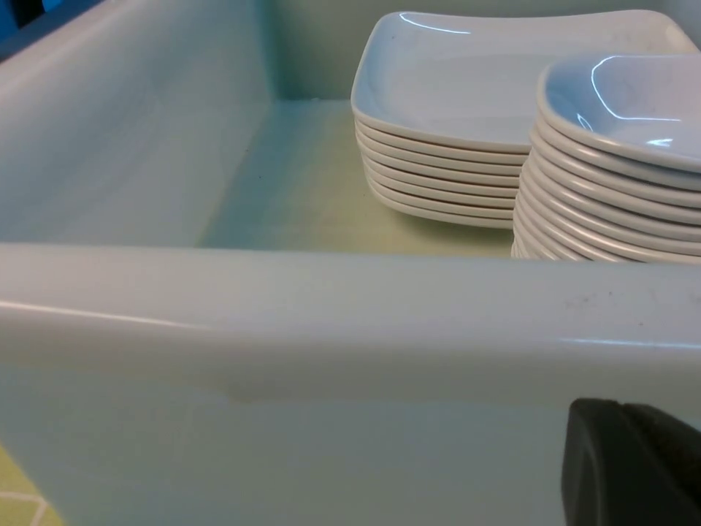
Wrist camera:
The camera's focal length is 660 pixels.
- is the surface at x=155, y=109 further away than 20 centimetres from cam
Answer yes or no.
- yes
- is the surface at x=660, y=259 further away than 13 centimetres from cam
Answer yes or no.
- yes
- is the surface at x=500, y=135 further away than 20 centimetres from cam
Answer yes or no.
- yes
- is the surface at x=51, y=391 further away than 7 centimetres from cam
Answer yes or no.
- yes
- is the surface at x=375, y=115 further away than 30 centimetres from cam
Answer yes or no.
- yes
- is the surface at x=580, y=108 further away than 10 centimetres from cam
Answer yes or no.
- yes
